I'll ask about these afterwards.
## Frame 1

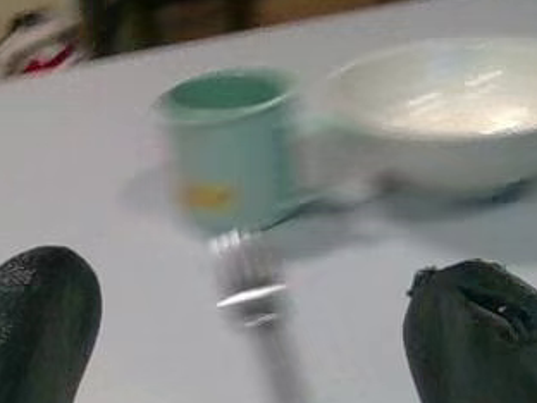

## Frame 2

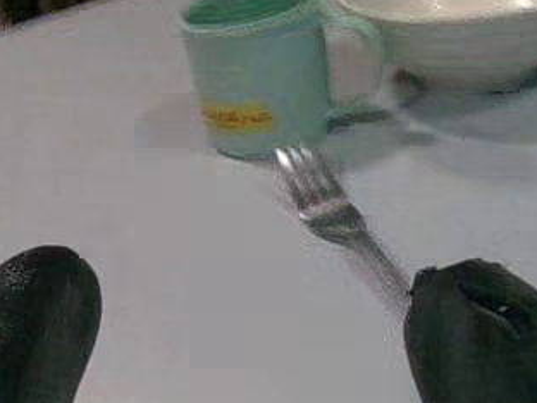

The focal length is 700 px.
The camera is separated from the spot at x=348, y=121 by 419 mm.
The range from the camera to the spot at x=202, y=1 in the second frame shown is 404 mm.
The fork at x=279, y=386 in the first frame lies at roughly 303 mm from the camera.
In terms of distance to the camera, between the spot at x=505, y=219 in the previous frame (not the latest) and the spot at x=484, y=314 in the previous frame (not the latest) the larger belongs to the spot at x=505, y=219 in the previous frame (not the latest).
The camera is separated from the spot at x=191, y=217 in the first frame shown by 420 mm.
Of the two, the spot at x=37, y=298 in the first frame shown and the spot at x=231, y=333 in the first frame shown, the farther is the spot at x=231, y=333 in the first frame shown.
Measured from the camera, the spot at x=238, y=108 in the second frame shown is 384 mm away.
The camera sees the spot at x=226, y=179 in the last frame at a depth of 385 mm.
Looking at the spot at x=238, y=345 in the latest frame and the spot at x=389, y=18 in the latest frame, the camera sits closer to the spot at x=238, y=345 in the latest frame.
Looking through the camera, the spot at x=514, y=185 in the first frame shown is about 439 mm away.
